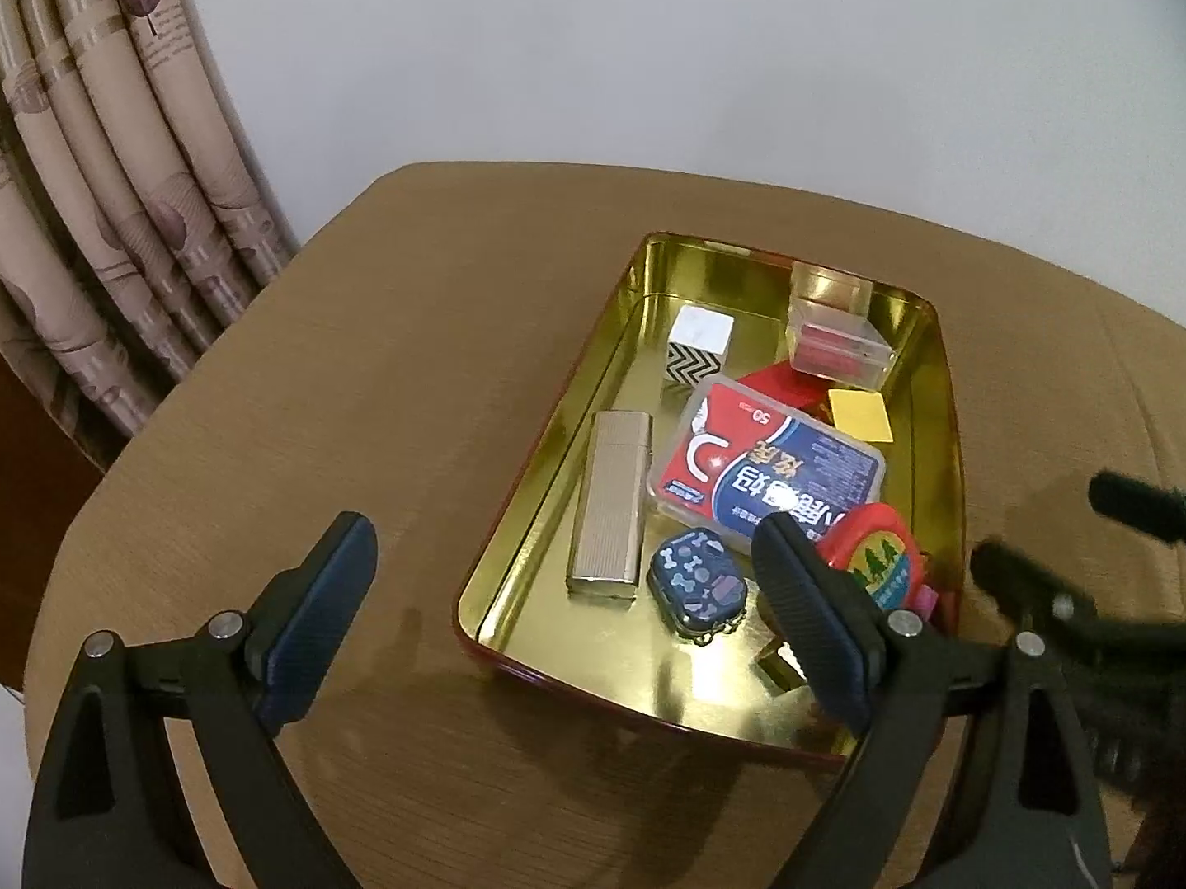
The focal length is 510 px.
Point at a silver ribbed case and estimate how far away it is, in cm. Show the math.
Location: (609, 506)
Endpoints: (579, 499), (644, 508)
Apparent size = sqrt((644 - 579)^2 + (508 - 499)^2) = 66 px
Actual size: about 2.8 cm
Depth = focal length * actual size / apparent size = 510 * 2.8 / 66 = 21.6 cm
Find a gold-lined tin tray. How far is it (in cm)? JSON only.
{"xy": [592, 634], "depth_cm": 19.2}
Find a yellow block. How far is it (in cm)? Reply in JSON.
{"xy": [860, 413], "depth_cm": 21.4}
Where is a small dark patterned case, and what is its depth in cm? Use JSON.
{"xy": [697, 574], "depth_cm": 18.0}
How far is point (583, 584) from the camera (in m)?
0.19
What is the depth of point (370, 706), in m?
0.17
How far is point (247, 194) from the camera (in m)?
0.60
